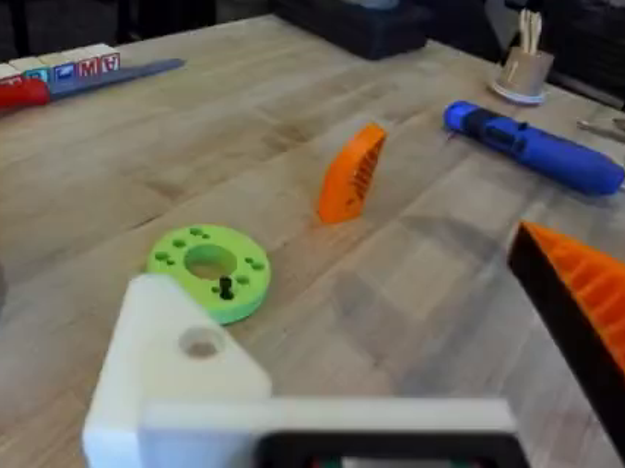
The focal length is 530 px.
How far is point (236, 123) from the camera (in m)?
0.598
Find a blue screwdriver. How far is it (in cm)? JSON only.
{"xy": [567, 161], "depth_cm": 57.8}
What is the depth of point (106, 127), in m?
0.545
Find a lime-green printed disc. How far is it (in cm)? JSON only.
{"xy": [202, 253], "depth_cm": 39.8}
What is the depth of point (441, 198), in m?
0.540
